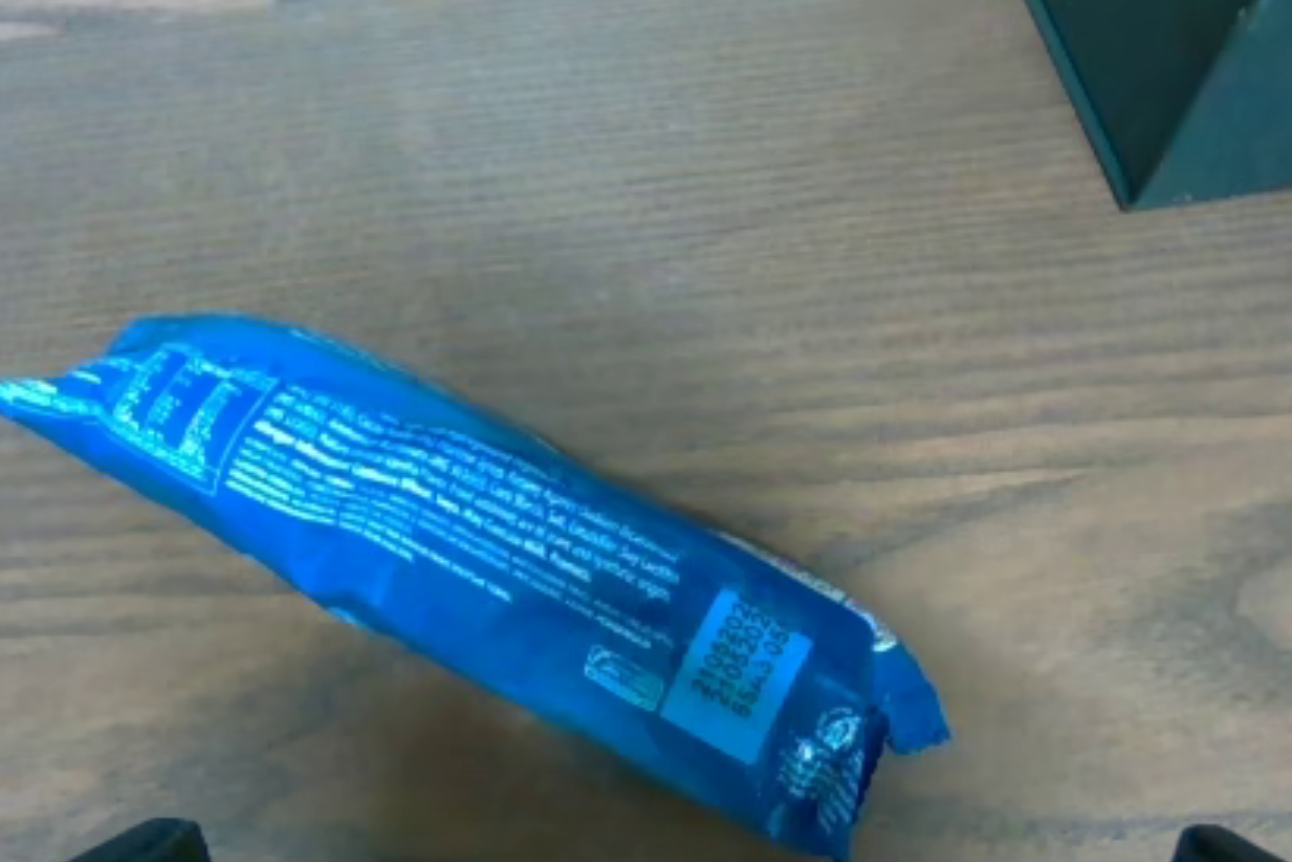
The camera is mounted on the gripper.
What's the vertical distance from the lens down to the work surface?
The camera is at 7.8 in.

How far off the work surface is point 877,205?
Its height is 0.0 in.

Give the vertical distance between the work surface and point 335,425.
It's 1.6 in up.

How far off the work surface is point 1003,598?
Its height is 0.0 in.

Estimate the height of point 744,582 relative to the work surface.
It's 1.7 in up.

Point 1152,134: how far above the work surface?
Its height is 0.7 in.

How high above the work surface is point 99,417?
Its height is 1.5 in.

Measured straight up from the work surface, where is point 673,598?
Its height is 1.7 in.

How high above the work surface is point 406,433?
It's 1.6 in up.

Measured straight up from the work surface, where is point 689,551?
It's 1.7 in up.

